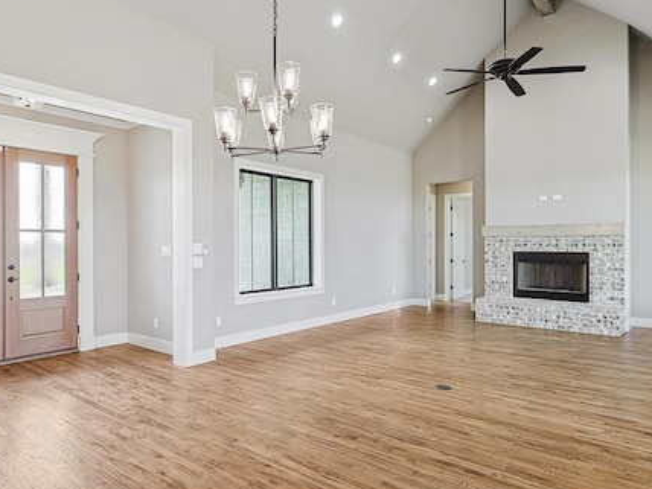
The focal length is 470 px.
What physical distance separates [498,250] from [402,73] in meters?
3.36

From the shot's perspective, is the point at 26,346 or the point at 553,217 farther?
the point at 553,217

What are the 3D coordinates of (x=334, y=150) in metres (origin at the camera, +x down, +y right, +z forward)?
(-1.60, 0.13, 8.06)

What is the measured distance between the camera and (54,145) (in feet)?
18.2

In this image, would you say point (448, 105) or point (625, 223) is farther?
point (448, 105)

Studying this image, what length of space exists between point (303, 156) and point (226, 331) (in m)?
2.95

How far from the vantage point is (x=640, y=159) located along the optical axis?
765 centimetres

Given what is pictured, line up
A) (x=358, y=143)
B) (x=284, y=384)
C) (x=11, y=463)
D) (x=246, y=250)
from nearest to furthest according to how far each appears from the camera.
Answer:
1. (x=11, y=463)
2. (x=284, y=384)
3. (x=246, y=250)
4. (x=358, y=143)

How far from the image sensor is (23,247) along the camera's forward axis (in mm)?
5368

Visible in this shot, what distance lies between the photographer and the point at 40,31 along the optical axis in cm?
379

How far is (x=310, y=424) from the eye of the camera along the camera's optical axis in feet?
11.5

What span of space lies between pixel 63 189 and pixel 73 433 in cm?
353

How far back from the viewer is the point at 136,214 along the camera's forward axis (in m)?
6.23

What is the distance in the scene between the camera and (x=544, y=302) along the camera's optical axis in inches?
303

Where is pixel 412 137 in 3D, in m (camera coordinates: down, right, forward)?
(-2.15, 1.71, 9.65)

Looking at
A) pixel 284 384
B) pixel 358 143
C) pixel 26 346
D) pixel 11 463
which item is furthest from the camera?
pixel 358 143

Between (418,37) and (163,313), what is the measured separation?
537 cm

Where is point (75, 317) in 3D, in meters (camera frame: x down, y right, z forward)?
(0.94, -3.21, 5.84)

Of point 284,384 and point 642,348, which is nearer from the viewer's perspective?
point 284,384

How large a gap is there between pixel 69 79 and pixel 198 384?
2985mm

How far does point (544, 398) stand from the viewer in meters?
4.15

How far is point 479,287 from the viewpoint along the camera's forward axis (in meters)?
9.32

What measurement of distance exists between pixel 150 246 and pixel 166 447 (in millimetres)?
3514
